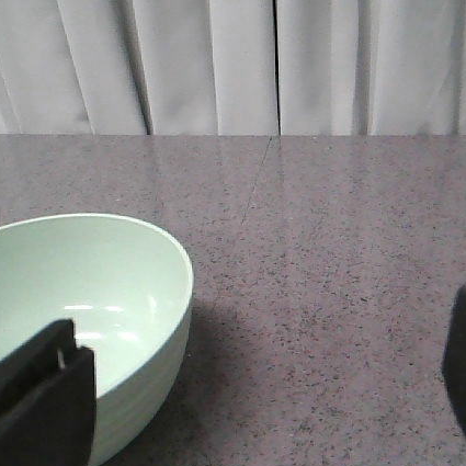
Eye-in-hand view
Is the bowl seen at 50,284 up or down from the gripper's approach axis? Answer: You'd move down.
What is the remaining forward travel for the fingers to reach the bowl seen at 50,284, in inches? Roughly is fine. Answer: Approx. 10 in.
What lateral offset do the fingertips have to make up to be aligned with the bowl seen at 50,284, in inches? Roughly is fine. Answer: 6 in to the left, approximately.
